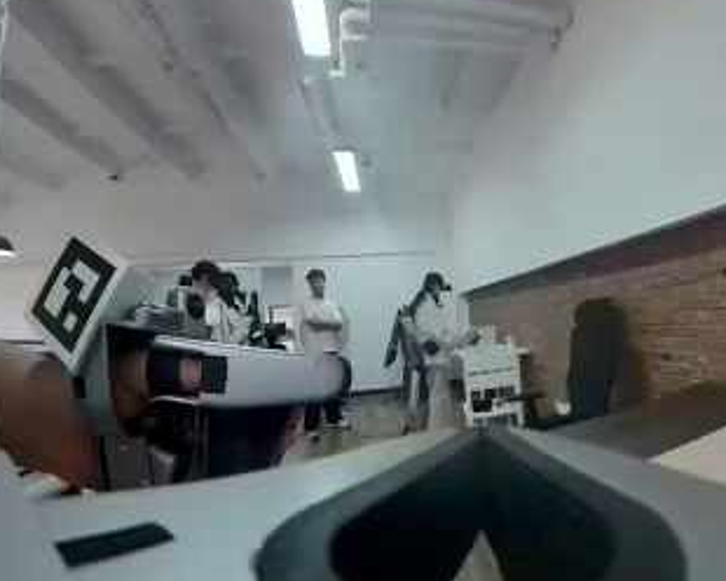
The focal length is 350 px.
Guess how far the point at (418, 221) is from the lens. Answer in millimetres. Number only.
5267

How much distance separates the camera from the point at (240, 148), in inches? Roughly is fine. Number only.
173

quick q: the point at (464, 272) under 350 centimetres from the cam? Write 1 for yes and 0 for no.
0

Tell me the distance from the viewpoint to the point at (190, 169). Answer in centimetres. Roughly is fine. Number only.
510

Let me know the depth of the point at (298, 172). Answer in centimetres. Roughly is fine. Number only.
541

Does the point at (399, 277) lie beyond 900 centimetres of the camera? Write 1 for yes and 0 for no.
0

